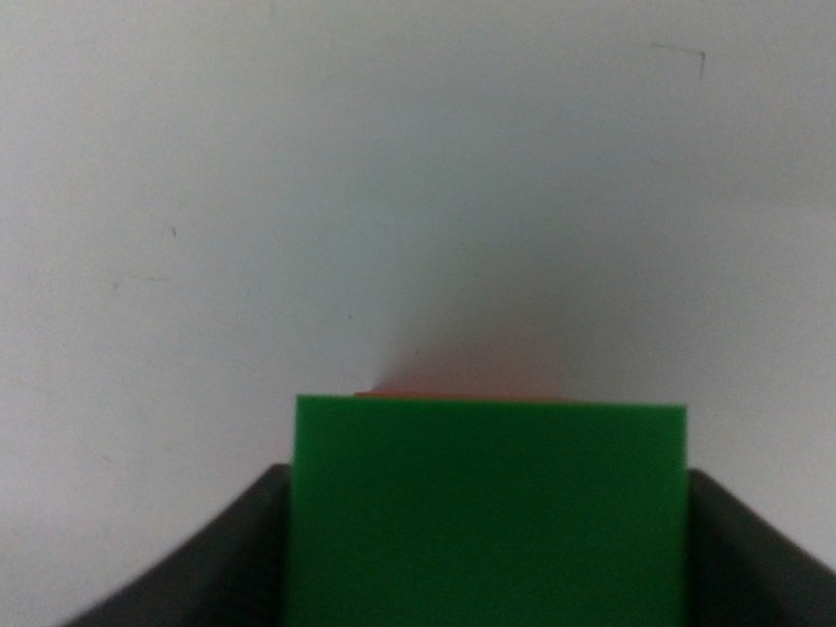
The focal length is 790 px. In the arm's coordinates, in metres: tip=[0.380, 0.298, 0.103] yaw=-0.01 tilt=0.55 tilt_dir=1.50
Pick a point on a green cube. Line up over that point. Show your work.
Green cube: at (490, 505)
Where the gripper would land: (476, 530)
Error right in the picture ≈ 0.001 m
Error up in the picture ≈ 0.005 m
Picture right, in the arm's axes = (cos(yaw), sin(yaw)) = (cos(-0.01), sin(-0.01)) = (1.000, -0.010)
Picture up, in the arm's axes = (-sin(yaw), cos(yaw)) = (0.010, 1.000)
Move = error right × picture right + error up × picture up = 0.001 × (1.000, -0.010) + 0.005 × (0.010, 1.000) = (0.001, 0.005) m
Target = tip + move = (0.380, 0.298) + (0.001, 0.005) = (0.381, 0.303) m
Length of the move = √(0.001² + 0.005²) = 0.005 m
Lined up before the move (within 0.02 m)? 0.005 < 0.02, so yes
